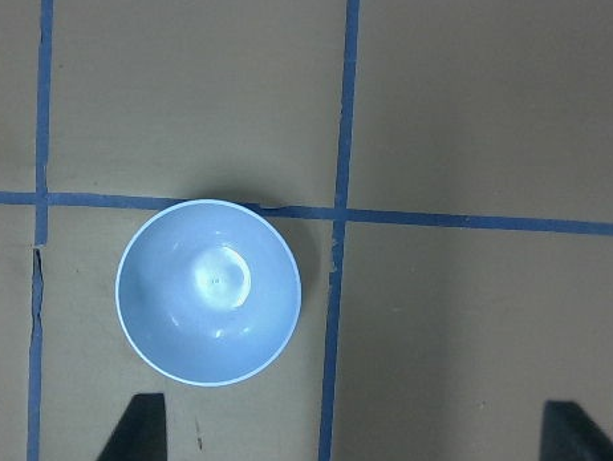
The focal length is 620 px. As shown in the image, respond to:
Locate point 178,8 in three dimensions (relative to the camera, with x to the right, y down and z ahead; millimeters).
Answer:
(-102, -177, 483)

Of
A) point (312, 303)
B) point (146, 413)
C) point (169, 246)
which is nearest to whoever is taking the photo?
point (146, 413)

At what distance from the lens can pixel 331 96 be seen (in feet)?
1.612

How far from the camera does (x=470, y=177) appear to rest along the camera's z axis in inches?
19.61

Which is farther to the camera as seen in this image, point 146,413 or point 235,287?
point 235,287

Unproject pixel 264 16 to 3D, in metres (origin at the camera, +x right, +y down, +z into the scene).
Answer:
(-0.033, -0.170, 0.484)

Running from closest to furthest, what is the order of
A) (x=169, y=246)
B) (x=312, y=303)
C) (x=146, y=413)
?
(x=146, y=413), (x=169, y=246), (x=312, y=303)

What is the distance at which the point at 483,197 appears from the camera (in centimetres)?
50.0

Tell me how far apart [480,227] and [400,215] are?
0.066 m

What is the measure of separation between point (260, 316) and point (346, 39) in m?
0.231

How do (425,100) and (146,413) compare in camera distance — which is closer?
(146,413)

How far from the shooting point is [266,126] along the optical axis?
1.621 feet

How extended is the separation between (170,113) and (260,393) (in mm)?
243

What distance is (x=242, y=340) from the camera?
0.491 m

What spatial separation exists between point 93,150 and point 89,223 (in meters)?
0.060

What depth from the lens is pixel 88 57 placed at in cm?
48.6

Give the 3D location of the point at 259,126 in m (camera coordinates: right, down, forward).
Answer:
(-0.038, -0.084, 0.494)

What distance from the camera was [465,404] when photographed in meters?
0.516

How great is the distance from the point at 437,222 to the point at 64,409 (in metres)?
0.348

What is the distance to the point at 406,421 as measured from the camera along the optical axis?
518 mm

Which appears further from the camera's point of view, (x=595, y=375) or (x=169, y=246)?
(x=595, y=375)

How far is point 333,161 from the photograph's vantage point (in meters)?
0.497

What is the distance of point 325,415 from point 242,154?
22.6 centimetres
